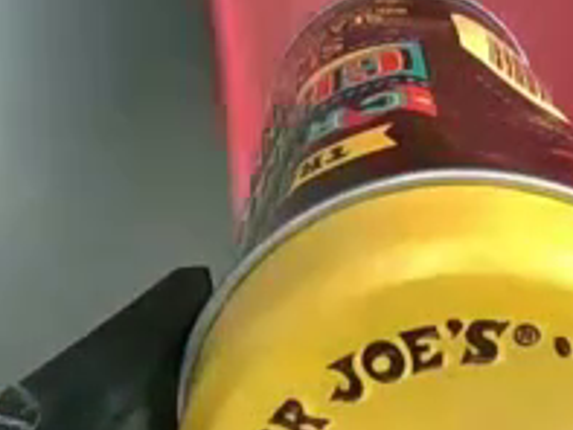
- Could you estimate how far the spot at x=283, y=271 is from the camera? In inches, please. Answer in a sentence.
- The spot at x=283, y=271 sits about 3.1 in away.
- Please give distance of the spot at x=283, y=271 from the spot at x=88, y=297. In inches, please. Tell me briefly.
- Around 7.9 in.
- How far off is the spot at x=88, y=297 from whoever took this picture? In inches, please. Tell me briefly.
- Close to 10.6 in.
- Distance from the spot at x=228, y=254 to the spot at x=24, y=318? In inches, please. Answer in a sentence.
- The distance is about 2.3 in.
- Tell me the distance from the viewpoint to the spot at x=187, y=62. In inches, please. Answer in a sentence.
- Its depth is about 10.0 in.
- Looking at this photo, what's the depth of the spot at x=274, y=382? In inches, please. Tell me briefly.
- Maybe 3.0 in.
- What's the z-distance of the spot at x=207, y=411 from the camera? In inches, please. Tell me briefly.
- 3.1 in.
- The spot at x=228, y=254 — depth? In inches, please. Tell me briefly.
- 10.7 in, roughly.
